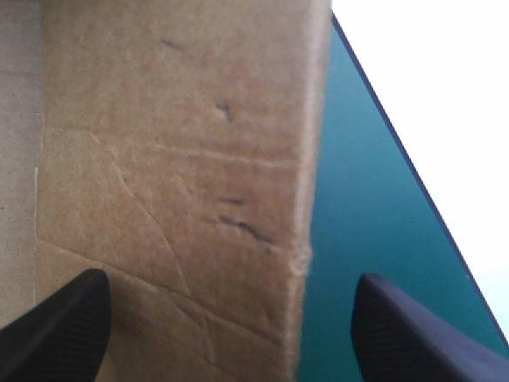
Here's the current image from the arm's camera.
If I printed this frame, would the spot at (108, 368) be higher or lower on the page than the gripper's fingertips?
lower

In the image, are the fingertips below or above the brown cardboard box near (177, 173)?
below

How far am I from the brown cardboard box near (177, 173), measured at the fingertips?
approximately 4.1 cm

